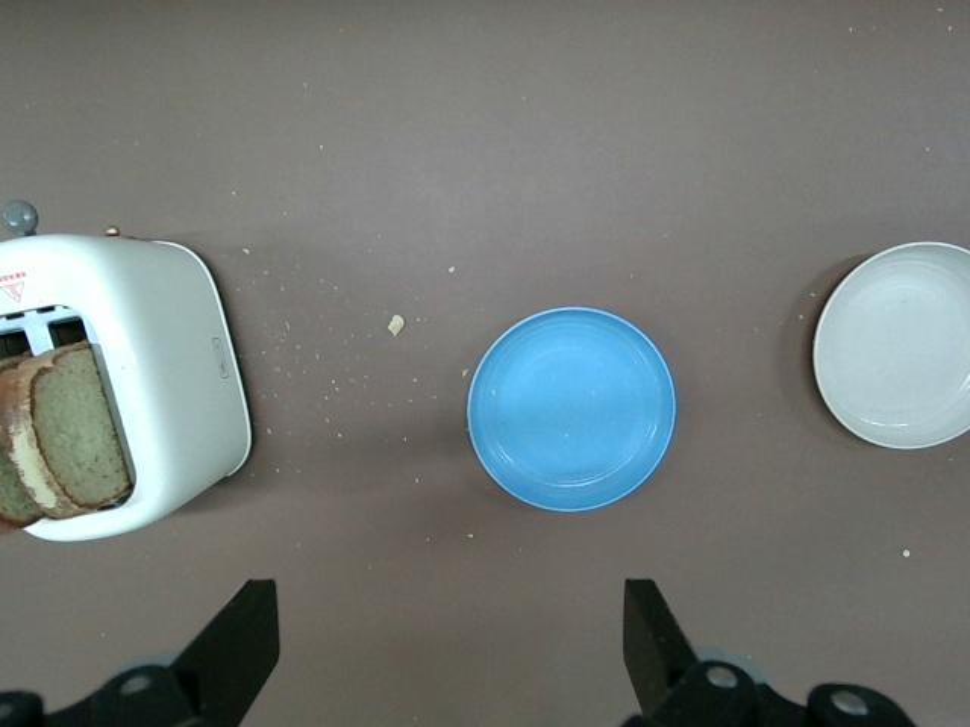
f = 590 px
<question>From the camera's perspective, if the gripper moves sideways to knock the white toaster aside, is the gripper side farthest from the white toaster its right or left?</question>
<answer>right</answer>
<question>Which half of the picture would contain the white toaster, left or right, after a flip that keeps the left and right edges where they are?</question>
<answer>left</answer>
